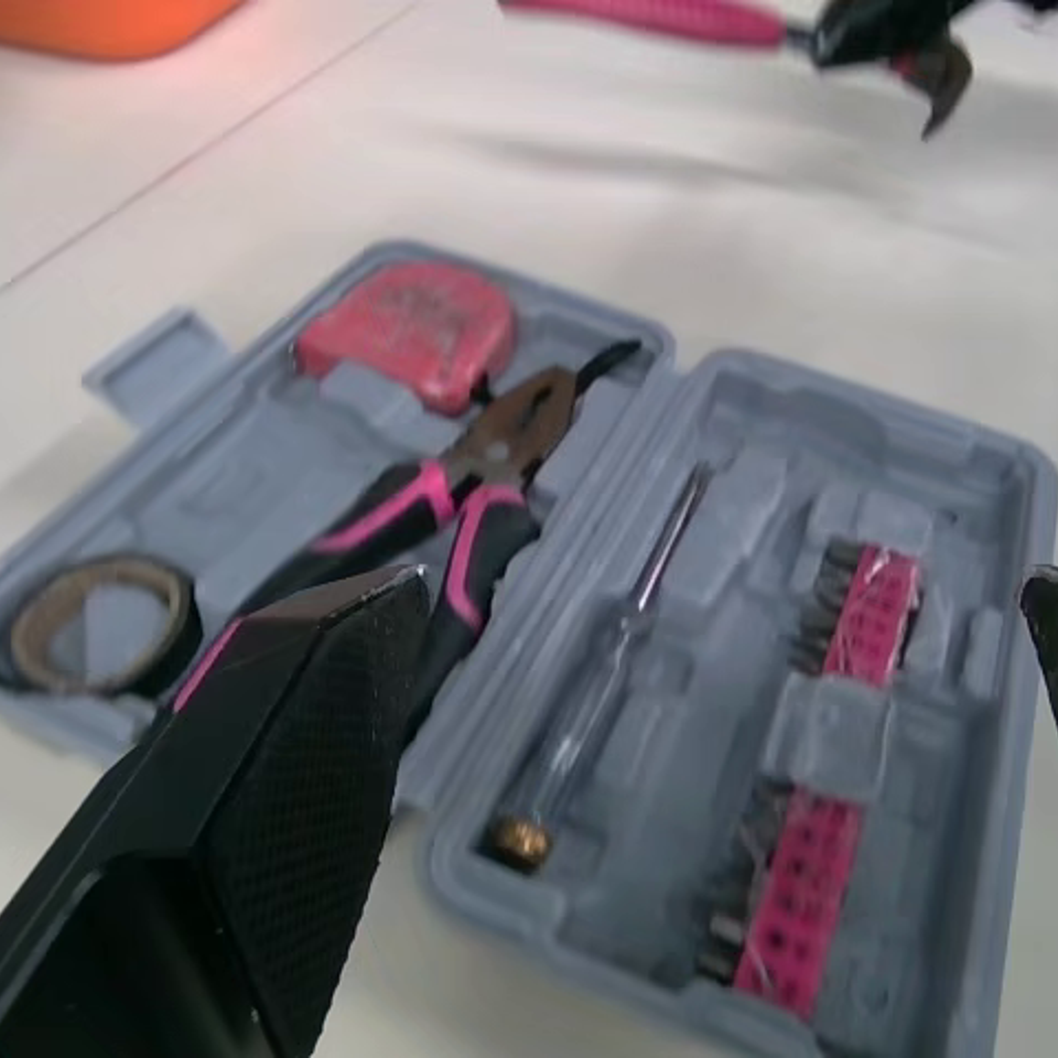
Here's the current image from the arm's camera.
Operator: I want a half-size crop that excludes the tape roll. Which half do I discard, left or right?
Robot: left
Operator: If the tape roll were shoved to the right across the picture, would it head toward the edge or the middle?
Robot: the middle
